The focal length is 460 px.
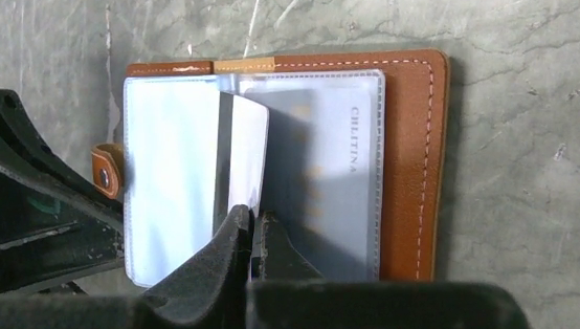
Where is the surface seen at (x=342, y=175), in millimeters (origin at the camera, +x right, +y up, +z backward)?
(15, -3, -131)

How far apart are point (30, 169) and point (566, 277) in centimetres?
21.1

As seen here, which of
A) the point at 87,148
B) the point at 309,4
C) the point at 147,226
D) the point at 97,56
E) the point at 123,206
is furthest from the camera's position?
the point at 87,148

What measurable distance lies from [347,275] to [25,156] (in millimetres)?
173

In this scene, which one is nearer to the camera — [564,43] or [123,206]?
[564,43]

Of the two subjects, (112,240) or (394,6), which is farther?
(112,240)

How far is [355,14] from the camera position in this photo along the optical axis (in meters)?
0.132

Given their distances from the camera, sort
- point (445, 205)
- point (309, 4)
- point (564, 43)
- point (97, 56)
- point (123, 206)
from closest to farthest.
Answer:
point (564, 43) < point (445, 205) < point (309, 4) < point (123, 206) < point (97, 56)

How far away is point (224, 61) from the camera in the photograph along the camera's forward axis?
17.4cm

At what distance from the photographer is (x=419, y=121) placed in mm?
115

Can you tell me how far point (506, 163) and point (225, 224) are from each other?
2.90 inches

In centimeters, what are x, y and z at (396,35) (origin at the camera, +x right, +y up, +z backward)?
(2.9, 3.5, -12.3)

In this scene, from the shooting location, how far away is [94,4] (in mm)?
260

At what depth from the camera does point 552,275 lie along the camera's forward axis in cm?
10.1

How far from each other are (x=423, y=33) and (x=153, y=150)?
0.401 feet

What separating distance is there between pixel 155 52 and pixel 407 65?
0.140 meters

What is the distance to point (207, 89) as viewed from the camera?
169mm

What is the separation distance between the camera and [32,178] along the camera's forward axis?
20.1 cm

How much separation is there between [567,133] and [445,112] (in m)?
0.026

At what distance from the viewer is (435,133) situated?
0.370ft

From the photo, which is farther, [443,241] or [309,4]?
[309,4]

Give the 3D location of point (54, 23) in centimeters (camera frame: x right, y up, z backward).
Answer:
(-16.4, 9.8, -31.0)

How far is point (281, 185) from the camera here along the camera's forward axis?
5.82 inches
